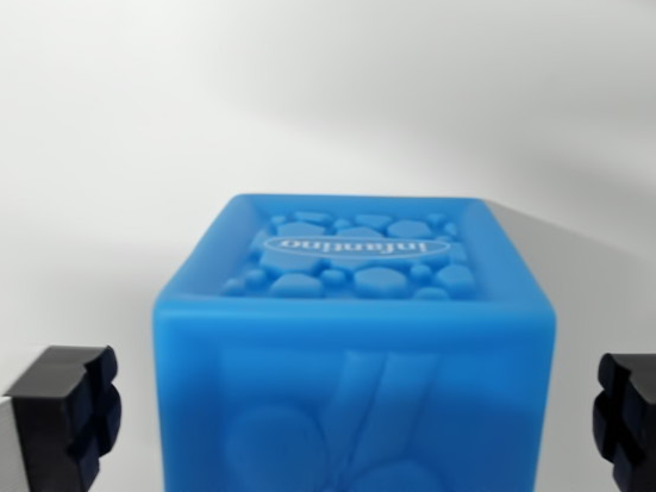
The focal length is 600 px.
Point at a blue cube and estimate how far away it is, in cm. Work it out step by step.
Pixel: (354, 343)
Edge pixels: (155, 343), (553, 343)
Apparent span = 553 - 155 = 398 px
Real span ≈ 5.2 cm
Depth = focal length × real span / apparent span = 600 × 5.2 / 398 = 7.8 cm
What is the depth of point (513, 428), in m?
0.083
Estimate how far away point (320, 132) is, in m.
0.121
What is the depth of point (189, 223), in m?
0.127
